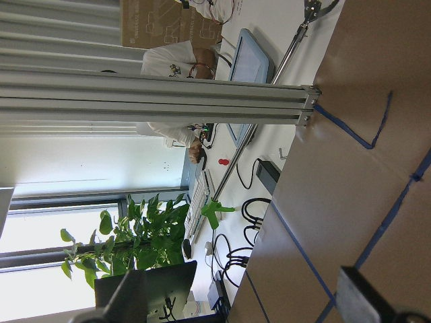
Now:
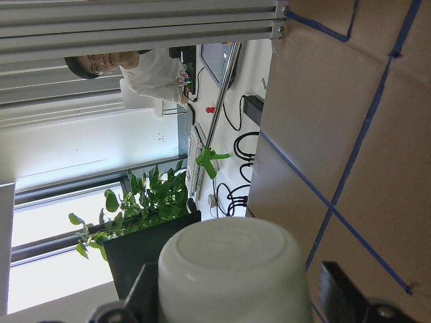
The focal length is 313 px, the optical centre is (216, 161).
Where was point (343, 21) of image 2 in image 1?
[370, 131]
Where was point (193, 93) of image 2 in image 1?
[208, 141]
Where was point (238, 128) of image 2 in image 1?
[247, 187]
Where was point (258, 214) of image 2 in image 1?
[256, 282]
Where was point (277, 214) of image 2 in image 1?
[275, 288]
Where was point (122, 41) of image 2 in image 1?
[159, 113]
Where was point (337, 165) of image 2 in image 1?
[345, 261]
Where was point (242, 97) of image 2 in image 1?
[257, 159]
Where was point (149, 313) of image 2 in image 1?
on the gripper
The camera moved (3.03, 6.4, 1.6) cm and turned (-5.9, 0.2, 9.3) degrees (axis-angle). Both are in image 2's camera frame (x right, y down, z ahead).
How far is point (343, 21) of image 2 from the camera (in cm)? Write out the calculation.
In image 1: (370, 131)
Lens distortion: small
Corrected for the turn = (370, 131) rotated by (5.9, -0.2, -9.3) degrees = (362, 73)
Disparity in y = 73 - 21 = 52 px
Pixels from centre = 73 - 161 = -88 px
Depth = (focal length * move down - pixels from centre * move ahead) / disparity = (313 * 6.4 - (-88) * 1.6) / 52 = (2003.2 - (-140.8)) / 52 = 2144 / 52 = 41.2 cm
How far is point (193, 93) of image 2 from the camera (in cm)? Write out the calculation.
In image 1: (208, 141)
Lens distortion: small
Corrected for the turn = (208, 141) rotated by (5.9, -0.2, -9.3) degrees = (201, 110)
Disparity in y = 110 - 93 = 17 px
Pixels from centre = 110 - 161 = -51 px
Depth = (focal length * move down - pixels from centre * move ahead) / disparity = (313 * 6.4 - (-51) * 1.6) / 17 = (2003.2 - (-81.6)) / 17 = 2084.8 / 17 = 122.6 cm
